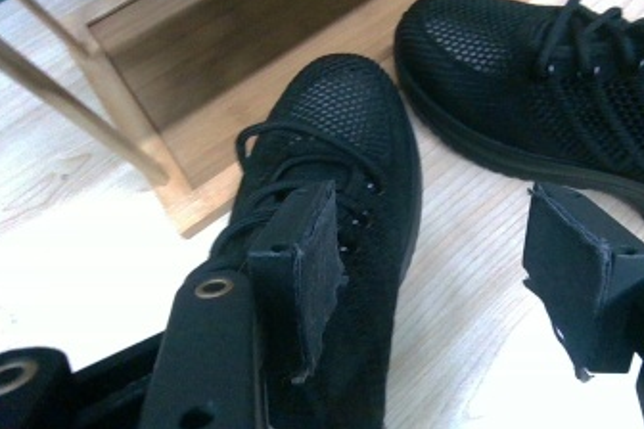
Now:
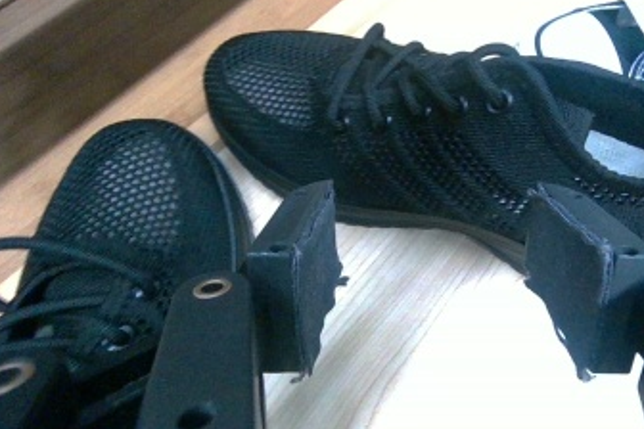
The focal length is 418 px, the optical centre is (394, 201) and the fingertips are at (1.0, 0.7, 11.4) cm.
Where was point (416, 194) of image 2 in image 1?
[608, 149]
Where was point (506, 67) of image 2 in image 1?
out of view
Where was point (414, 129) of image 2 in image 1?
[622, 79]
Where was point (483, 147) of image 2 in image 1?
out of view
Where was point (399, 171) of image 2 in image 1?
[593, 119]
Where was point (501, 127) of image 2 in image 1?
out of view
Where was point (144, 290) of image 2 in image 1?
[374, 183]
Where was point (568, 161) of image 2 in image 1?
out of view
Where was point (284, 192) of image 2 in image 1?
[450, 136]
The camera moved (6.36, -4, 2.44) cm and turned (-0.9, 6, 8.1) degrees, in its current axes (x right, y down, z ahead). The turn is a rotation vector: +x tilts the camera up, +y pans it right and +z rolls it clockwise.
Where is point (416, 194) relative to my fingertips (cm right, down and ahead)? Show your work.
Same point in image 1: (608, 149)
Lens distortion: small
With the camera's turn undone = (608, 149) rotated by (0.9, -6, -8.1) degrees = (547, 119)
Parallax in x = 547 - 416 = 131 px
Pixels from centre = 547 - 394 = 153 px
Depth = (focal length · move right - pixels from centre · move ahead) / parallax = (418 · 6.36 - 153 · 2.44) / 131 = (2658.48 - 373.32) / 131 = 2285.16 / 131 = 17.4 cm
Right of the camera = (x - centre x) · depth / focal length = (416 - 394) · 17.4 / 418 = 0.9 cm
Down from the camera = (y - centre y) · depth / focal length = (194 - 201) · 17.4 / 418 = -0.3 cm
From the fingertips = (right, down, depth) - fingertips = (0.9, -0.3, 17.4) - (1.0, 0.7, 11.4) = (-0.1, -1.0, 6.0) cm
If I closed now, would that point be between the fingertips? no
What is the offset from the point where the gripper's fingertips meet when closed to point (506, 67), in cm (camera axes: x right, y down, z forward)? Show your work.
Same point in image 1: out of view, so can't triangulate
Depth ≈ 13.8 cm
Right of the camera = (x - centre x) · depth / focal length = (506 - 394) · 13.8 / 418 = 3.7 cm
Down from the camera = (y - centre y) · depth / focal length = (67 - 201) · 13.8 / 418 = -4.4 cm
From the fingertips = (right, down, depth) - fingertips = (3.7, -4.4, 13.8) - (1.0, 0.7, 11.4) = (2.7, -5.1, 2.4) cm
If I closed now, would that point be between the fingertips? no
